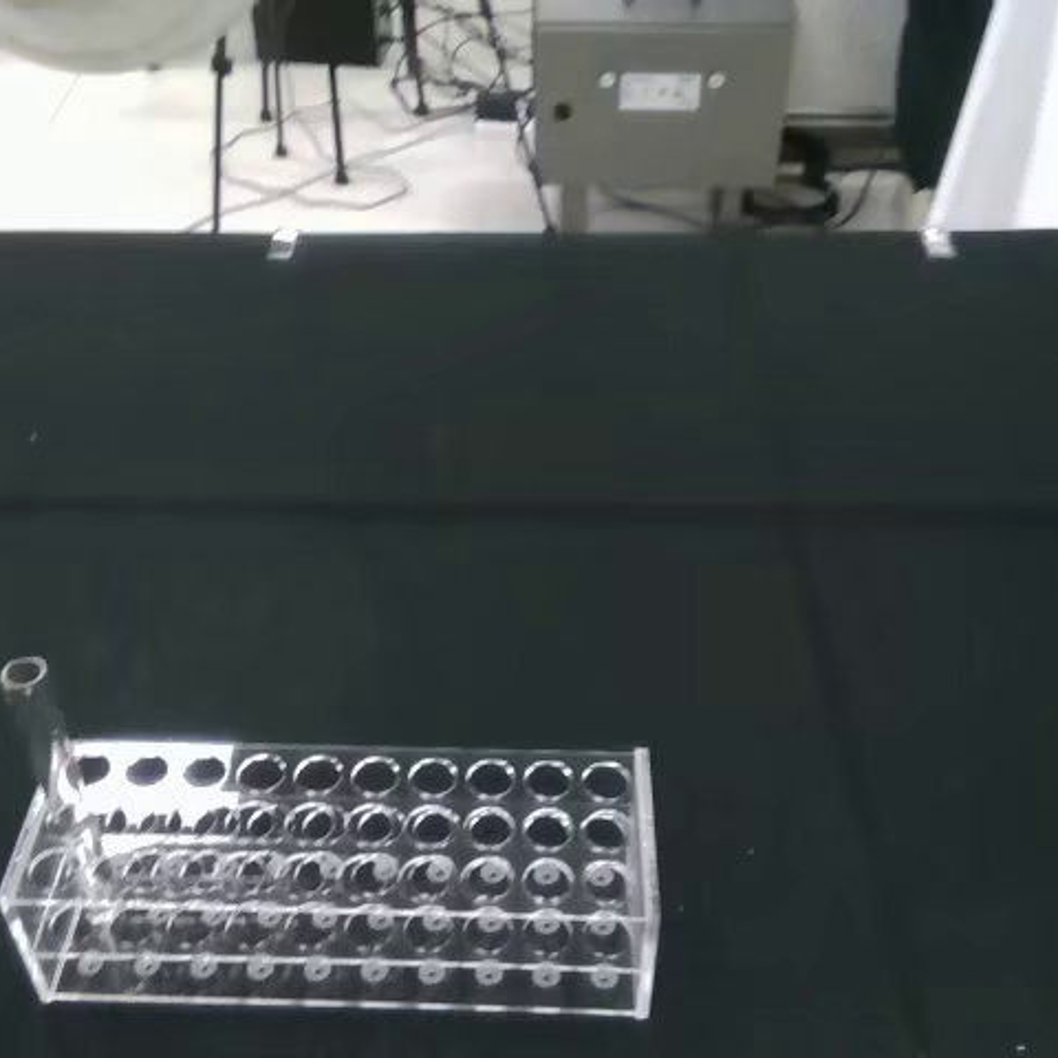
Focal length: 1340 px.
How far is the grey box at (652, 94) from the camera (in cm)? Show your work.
Physical span ≈ 41.6 cm
Opposite edges: (536, 94), (785, 94)
Apparent span = 785 − 536 = 249 px
Depth = focal length × physical span ÷ apparent span = 1340 × 41.6 ÷ 249 = 223.9 cm
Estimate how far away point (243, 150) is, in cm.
285.6
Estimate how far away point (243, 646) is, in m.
0.71
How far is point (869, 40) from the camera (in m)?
2.46
